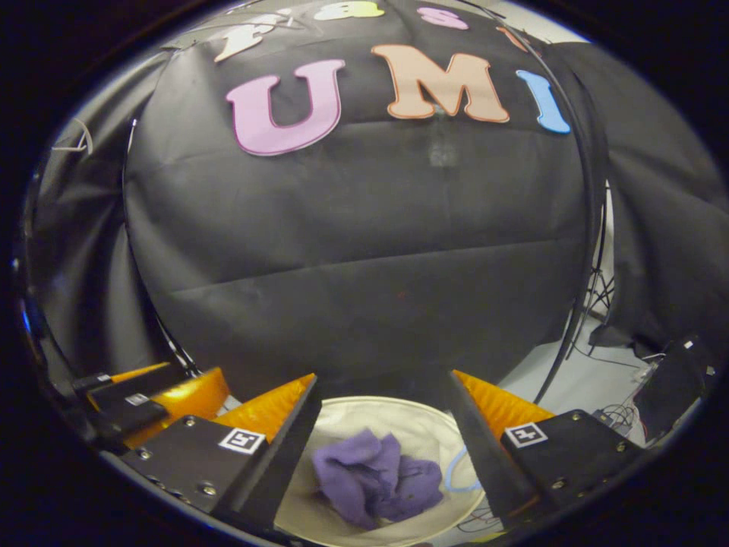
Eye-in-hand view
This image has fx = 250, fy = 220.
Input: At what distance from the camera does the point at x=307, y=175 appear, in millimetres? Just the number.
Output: 447
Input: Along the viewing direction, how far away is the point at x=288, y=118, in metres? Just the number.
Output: 0.406
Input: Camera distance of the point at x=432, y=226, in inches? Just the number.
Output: 19.2
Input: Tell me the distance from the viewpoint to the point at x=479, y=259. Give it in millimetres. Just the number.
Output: 512
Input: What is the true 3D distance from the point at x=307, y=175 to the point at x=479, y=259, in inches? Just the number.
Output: 17.0
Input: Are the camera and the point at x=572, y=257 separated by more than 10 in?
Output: Yes.
